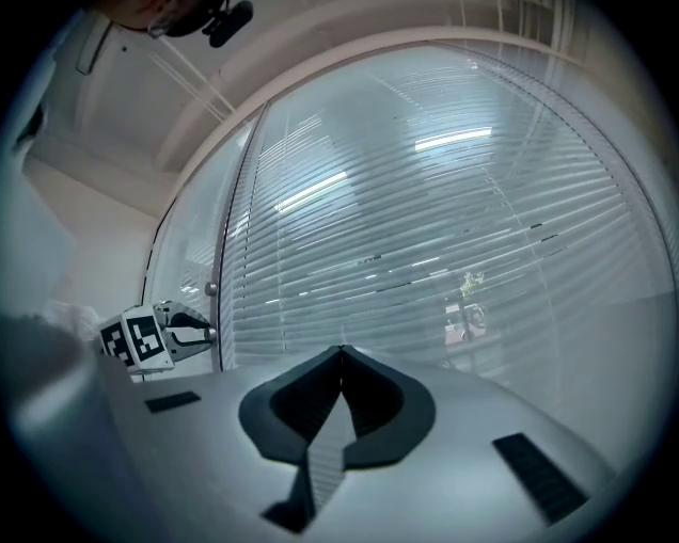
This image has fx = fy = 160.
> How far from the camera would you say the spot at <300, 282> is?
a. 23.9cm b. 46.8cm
a
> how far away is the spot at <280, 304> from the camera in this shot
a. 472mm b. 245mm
b
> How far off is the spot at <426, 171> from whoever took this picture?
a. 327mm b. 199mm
b
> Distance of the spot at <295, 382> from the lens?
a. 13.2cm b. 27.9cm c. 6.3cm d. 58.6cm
c
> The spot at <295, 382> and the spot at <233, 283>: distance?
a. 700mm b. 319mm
b
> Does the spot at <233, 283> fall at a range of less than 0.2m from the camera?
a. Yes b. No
b
